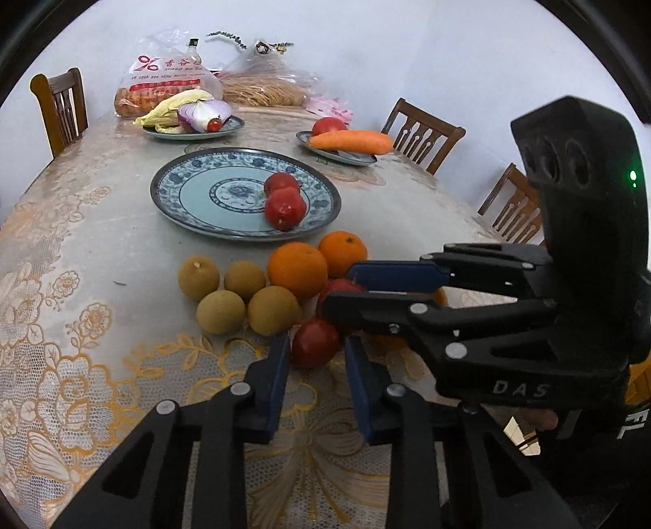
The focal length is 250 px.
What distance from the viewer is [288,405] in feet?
0.360

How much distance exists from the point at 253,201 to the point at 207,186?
50mm

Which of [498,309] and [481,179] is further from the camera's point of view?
[481,179]

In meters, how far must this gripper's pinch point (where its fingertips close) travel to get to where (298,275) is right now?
0.037

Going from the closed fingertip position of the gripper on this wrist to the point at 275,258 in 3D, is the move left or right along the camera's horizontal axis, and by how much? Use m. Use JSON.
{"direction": "left", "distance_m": 0.021}

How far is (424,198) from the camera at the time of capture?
0.380 m

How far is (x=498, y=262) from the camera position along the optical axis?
11.4 cm

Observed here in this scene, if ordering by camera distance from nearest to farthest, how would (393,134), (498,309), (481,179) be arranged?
(498,309) → (481,179) → (393,134)

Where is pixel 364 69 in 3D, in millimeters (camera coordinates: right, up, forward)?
(292, 1205, 1040)

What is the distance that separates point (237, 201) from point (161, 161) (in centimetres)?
14.3

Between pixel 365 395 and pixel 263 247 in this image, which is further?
pixel 263 247

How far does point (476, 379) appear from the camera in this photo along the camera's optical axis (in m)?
0.058

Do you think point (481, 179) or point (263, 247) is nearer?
point (263, 247)

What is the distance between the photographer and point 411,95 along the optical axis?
1180 millimetres

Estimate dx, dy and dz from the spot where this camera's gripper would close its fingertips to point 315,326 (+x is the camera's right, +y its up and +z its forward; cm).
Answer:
(0.1, 1.1, -1.0)

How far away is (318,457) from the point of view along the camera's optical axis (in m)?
0.094

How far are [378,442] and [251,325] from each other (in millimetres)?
82

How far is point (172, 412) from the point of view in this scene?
6.2cm

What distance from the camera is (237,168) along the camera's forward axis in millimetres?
248

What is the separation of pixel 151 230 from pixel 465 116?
1475 millimetres

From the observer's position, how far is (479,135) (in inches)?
36.06

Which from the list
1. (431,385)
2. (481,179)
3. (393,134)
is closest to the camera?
(431,385)

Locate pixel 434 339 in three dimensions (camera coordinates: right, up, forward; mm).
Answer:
(42, -22, 79)

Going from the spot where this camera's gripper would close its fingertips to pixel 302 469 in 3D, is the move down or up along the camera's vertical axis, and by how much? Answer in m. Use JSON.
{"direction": "down", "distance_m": 0.052}

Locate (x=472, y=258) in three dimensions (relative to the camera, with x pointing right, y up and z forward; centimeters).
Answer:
(9.3, 1.2, 12.5)

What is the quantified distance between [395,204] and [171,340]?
302mm

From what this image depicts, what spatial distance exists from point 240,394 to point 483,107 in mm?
1495
